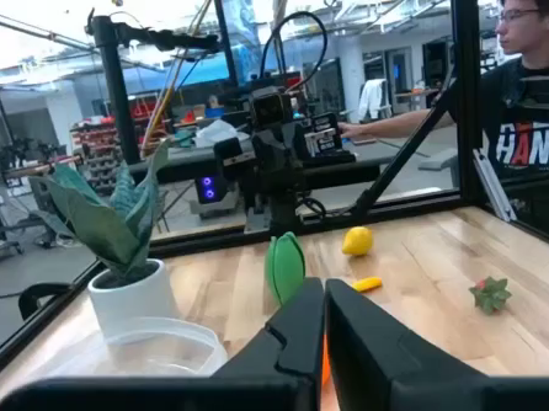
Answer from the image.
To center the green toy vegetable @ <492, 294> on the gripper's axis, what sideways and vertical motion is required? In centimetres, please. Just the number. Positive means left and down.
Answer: (-20.6, 15.6)
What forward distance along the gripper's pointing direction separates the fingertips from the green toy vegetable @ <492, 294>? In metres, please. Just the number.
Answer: 0.271
